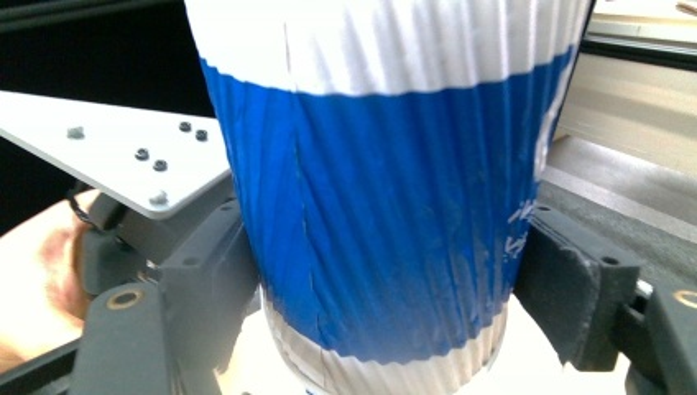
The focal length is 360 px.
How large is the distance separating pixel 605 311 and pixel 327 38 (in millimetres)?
71

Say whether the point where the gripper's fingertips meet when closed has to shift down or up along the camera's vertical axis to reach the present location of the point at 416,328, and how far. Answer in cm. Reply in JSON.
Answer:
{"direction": "down", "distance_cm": 1.8}

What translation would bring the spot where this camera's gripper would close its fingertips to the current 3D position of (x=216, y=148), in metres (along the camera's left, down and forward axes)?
(0.063, -0.026, 0.034)

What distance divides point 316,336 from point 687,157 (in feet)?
5.49

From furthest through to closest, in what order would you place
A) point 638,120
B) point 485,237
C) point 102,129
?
point 638,120
point 102,129
point 485,237

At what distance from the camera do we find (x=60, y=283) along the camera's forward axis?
145 millimetres

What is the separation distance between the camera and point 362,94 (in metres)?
0.04

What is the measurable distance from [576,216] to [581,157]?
483mm

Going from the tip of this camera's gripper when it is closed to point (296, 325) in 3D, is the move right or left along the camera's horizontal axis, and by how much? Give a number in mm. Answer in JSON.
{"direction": "left", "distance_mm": 19}

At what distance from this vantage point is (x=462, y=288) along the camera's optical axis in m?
0.07

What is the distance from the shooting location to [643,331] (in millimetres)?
61

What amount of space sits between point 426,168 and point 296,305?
38mm

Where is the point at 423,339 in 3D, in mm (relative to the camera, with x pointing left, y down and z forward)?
(-14, 27, 68)

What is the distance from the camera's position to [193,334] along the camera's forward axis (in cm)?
6.4

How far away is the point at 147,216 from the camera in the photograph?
0.12 metres

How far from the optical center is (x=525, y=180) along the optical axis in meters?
0.06

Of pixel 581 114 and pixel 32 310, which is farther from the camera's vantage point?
pixel 581 114

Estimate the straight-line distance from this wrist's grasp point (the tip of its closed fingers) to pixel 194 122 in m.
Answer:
0.09

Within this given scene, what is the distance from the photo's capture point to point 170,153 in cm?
13.5

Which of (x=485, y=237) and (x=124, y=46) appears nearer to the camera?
(x=485, y=237)

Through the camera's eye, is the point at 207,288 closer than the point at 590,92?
Yes

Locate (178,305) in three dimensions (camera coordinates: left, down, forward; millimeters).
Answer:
(29, 19, 62)

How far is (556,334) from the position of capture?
78 mm

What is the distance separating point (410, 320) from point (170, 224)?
0.11 metres

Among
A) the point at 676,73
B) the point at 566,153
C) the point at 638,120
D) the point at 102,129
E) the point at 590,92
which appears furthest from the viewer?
the point at 566,153

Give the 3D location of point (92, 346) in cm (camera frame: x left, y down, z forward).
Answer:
(3.7, 2.2, 5.1)

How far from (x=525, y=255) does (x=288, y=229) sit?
0.06 metres
